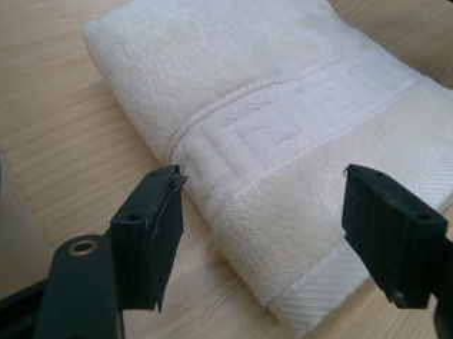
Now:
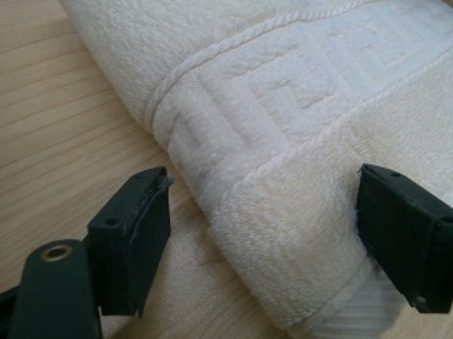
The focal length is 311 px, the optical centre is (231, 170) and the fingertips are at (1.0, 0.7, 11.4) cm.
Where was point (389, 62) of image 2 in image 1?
[343, 110]
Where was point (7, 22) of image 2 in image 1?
[60, 87]
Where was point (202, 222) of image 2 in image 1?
[208, 234]
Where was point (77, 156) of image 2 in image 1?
[116, 188]
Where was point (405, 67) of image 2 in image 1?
[355, 114]
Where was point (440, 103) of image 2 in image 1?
[381, 140]
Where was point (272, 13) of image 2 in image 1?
[252, 80]
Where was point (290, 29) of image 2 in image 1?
[266, 90]
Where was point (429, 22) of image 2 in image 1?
[379, 76]
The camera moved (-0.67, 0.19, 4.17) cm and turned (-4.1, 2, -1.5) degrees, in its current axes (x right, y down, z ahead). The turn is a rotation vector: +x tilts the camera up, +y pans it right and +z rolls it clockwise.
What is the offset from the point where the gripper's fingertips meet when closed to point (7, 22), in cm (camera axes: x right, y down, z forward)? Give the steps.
In image 1: (60, 87)
Lens distortion: small
Corrected for the turn = (60, 87) rotated by (4.1, -2, 1.5) degrees = (44, 56)
Shift in x = 44 - 7 = 37 px
Pixels from centre = 44 - 231 = -187 px
Depth = (focal length * move right - pixels from centre * move ahead) / shift = (311 * (-0.67) - (-187) * 4.17) / 37 = (-208.37 - (-779.79)) / 37 = 571.42 / 37 = 15.4 cm
Right of the camera ≈ -11.2 cm
Down from the camera ≈ -7.5 cm
Offset = (right, down, depth) - fingertips = (-11.2, -7.5, 15.4) - (1.0, 0.7, 11.4) = (-12.2, -8.2, 4.0) cm
Between the fingers? no
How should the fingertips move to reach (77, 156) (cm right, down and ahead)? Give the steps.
In image 1: (116, 188)
Lens distortion: small
Corrected for the turn = (116, 188) rotated by (4.1, -2, 1.5) degrees = (103, 163)
Shift in x = 103 - 77 = 26 px
Pixels from centre = 103 - 231 = -128 px
Depth = (focal length * move right - pixels from centre * move ahead) / shift = (311 * (-0.67) - (-128) * 4.17) / 26 = (-208.37 - (-533.76)) / 26 = 325.39 / 26 = 12.5 cm
Right of the camera = (x - centre x) * depth / focal length = (77 - 231) * 12.5 / 311 = -6.2 cm
Down from the camera = (y - centre y) * depth / focal length = (156 - 170) * 12.5 / 311 = -0.6 cm
Offset = (right, down, depth) - fingertips = (-6.2, -0.6, 12.5) - (1.0, 0.7, 11.4) = (-7.2, -1.3, 1.1) cm
Between the fingers? no
